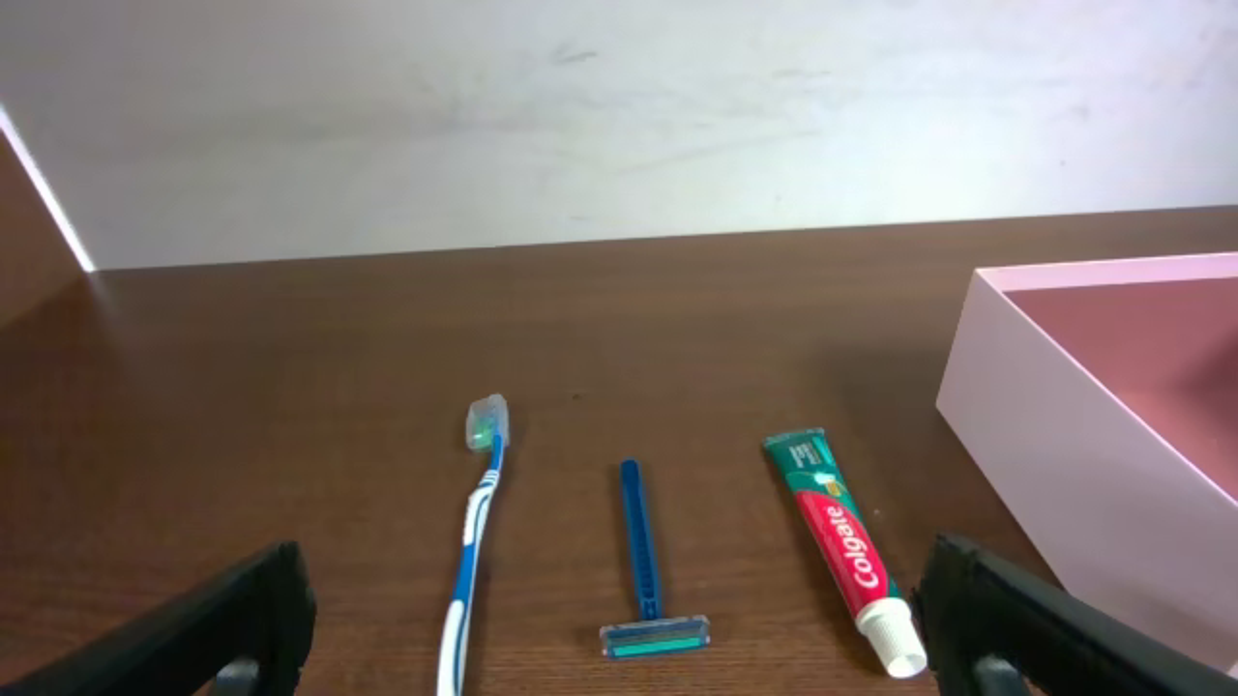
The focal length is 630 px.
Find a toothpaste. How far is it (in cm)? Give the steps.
Location: (842, 548)
Opposite edges: (827, 564), (872, 540)
Size in the image = sqrt((872 - 827)^2 + (564 - 540)^2) = 51 px
Physical size: about 2.2 cm
Distance = focal length * physical size / size in the image = 630 * 2.2 / 51 = 27.2 cm
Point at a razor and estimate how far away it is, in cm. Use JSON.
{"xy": [637, 563], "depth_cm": 29.6}
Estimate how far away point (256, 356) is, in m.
0.482
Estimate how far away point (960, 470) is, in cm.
33.9
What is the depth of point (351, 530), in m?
0.329
